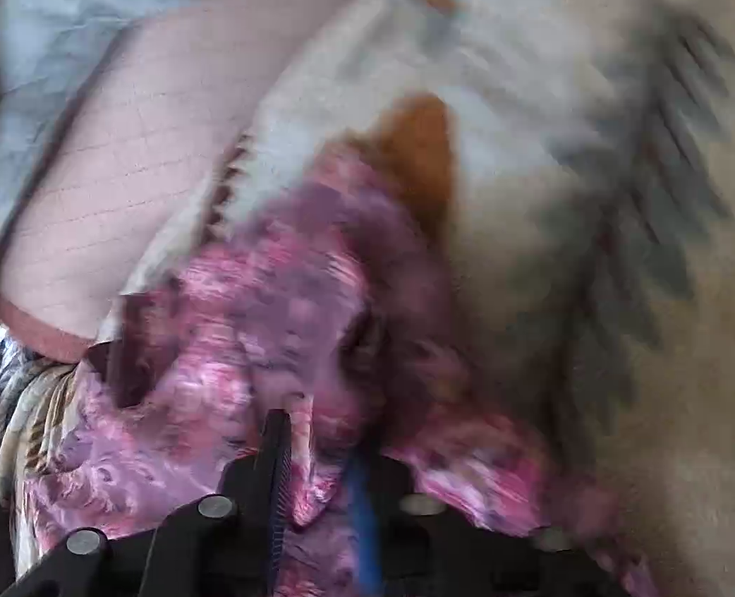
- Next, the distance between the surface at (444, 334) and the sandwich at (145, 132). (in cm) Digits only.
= Not visible
- how about the garment at (232, 320), is it farther than 29 centimeters from the camera
= No
